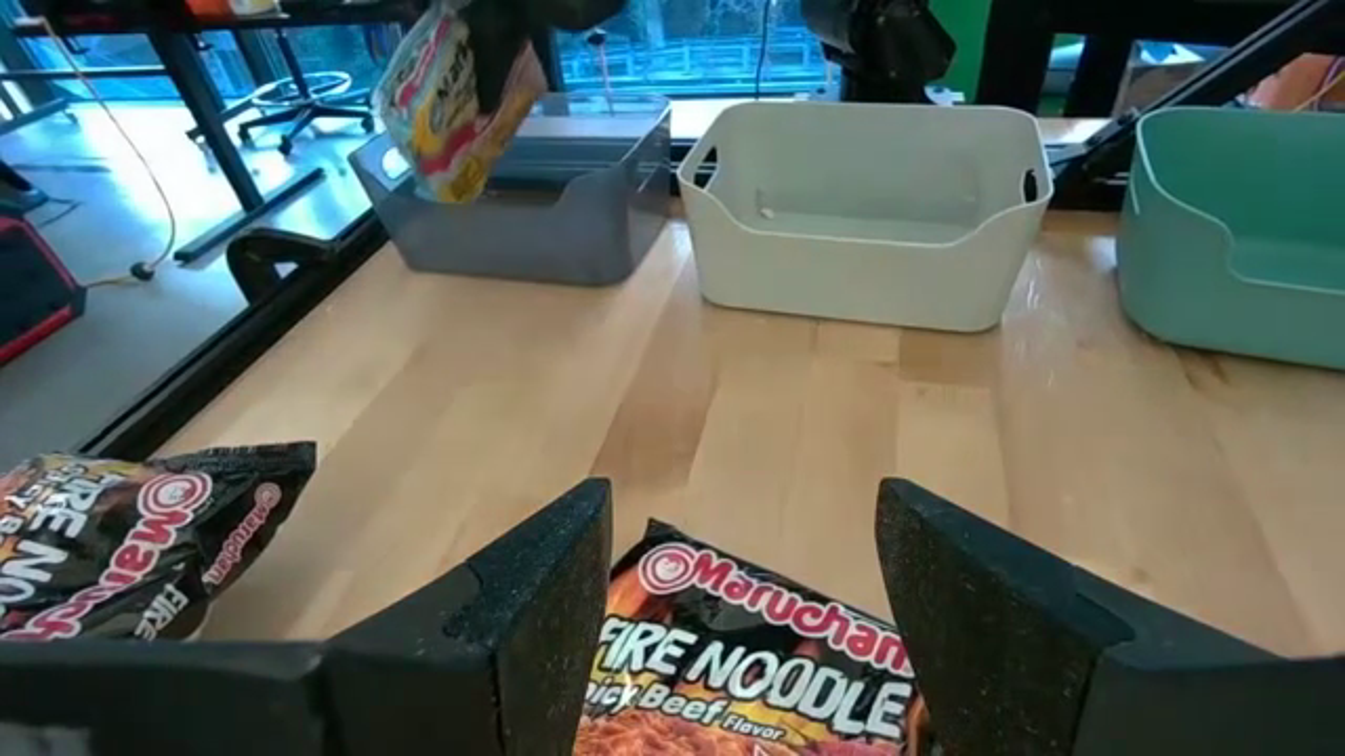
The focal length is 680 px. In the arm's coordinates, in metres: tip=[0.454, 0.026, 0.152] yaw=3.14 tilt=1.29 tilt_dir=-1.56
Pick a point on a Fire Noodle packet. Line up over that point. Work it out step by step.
Fire Noodle packet: pixel (759, 673)
Spot straight below the gripper: below the picture
Error right in the picture ≈ 0.008 m
Error up in the picture ≈ 0.045 m
Picture right, in the arm's axes = (cos(yaw), sin(yaw)) = (cos(3.14), sin(3.14)) = (-1.000, 0.002)
Picture up, in the arm's axes = (-sin(yaw), cos(yaw)) = (-0.002, -1.000)
Move = error right * picture right + error up * picture up = 0.008 * (-1.000, 0.002) + 0.045 * (-0.002, -1.000) = (-0.008, -0.045) m
Goal = tip + move = (0.454, 0.026) + (-0.008, -0.045) = (0.446, -0.019) m
Distance to move = sqrt((-0.008)^2 + (-0.045)^2) = 0.046 m
Lined up to begin with (within 0.02 m)? 0.046 >= 0.02, so no
